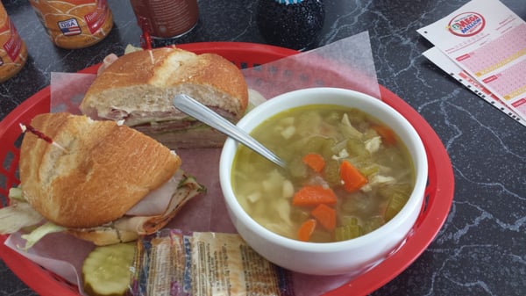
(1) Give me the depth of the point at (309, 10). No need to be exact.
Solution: 59cm
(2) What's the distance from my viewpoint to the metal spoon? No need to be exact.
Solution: 47cm
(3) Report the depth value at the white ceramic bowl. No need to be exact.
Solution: 41cm
